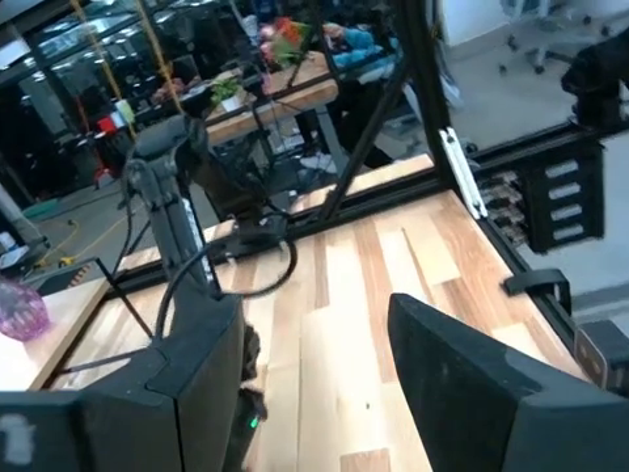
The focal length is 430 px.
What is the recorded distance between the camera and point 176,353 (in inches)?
2.81

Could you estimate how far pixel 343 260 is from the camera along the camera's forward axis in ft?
2.286

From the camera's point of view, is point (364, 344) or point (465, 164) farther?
point (465, 164)

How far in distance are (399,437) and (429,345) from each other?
1.222 ft

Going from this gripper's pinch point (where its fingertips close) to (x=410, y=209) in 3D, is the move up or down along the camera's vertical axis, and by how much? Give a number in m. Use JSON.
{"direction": "up", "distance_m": 0.067}

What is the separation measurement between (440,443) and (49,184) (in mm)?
5821

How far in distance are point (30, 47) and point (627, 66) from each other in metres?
5.403

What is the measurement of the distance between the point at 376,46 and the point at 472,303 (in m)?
1.815

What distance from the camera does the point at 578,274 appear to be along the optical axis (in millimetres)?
1712

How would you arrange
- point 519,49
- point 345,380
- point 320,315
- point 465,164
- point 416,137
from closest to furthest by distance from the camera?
point 345,380 → point 320,315 → point 465,164 → point 416,137 → point 519,49

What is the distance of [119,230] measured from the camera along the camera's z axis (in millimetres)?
3967

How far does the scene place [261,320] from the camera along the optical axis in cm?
63.7

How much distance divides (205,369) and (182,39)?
15.976ft

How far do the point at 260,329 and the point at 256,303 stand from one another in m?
0.067

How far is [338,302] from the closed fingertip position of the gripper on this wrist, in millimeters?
508

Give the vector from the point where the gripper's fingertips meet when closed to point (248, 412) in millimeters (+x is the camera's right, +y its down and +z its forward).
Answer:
(-58, 132, 250)

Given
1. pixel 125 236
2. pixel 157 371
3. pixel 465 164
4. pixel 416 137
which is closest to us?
pixel 157 371

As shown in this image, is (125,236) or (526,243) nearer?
(526,243)

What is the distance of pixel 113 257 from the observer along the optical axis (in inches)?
135.35

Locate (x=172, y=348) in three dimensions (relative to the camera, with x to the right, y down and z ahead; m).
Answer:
(-0.025, 0.020, 0.072)

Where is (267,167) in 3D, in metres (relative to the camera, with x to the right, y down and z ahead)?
(-0.369, -0.538, 3.314)

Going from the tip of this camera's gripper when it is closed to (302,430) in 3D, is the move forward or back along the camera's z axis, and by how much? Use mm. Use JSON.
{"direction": "forward", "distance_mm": 340}

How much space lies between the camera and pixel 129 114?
4.276 metres

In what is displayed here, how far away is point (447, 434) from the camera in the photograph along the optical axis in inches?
3.05

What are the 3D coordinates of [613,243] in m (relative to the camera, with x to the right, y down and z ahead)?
(1.198, 0.030, 1.789)

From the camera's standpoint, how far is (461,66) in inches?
179.79

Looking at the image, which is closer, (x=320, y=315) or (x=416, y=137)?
(x=320, y=315)
